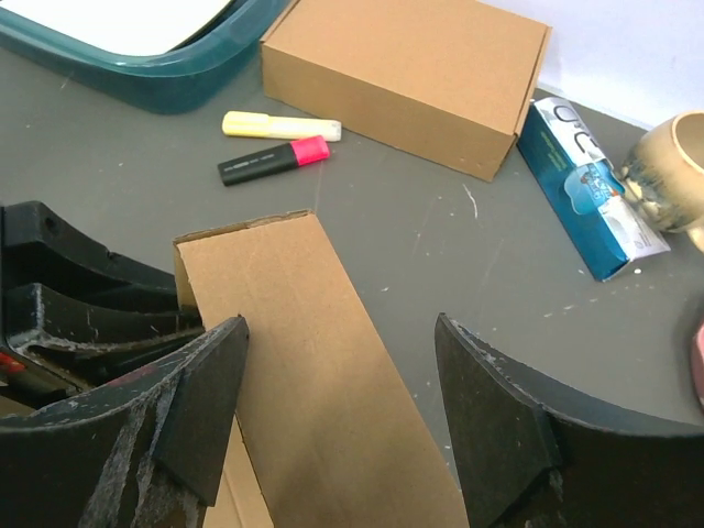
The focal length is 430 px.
Prompt: Which side should I shove the blue carton near column 573, row 171 from, left or right, so it slides out of the frame across the closer side edge?
Response: left

Prompt: Taking rightward in the camera view as positive, is the sideways position of the dark marker near column 299, row 153 minus that of the gripper negative or positive?
Response: negative

